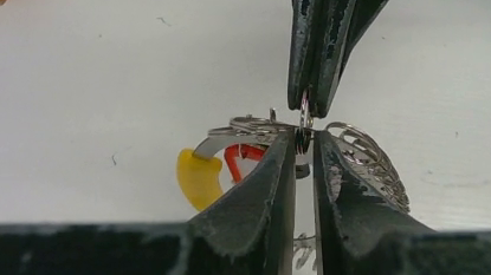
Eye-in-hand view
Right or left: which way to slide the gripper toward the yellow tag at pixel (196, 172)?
Left.
